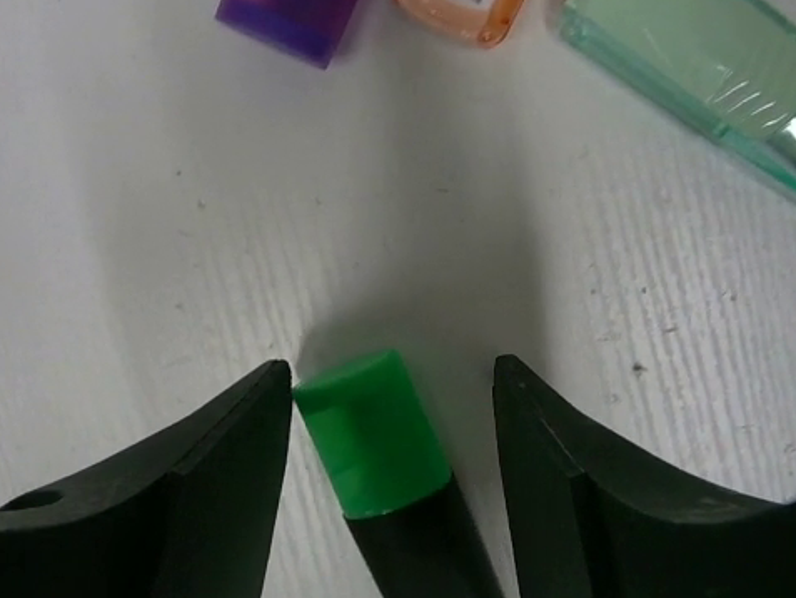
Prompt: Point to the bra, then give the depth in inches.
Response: I can't see the bra here.

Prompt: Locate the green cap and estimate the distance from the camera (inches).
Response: column 376, row 425, 6 inches

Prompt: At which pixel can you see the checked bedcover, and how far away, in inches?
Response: I don't see any checked bedcover in this image.

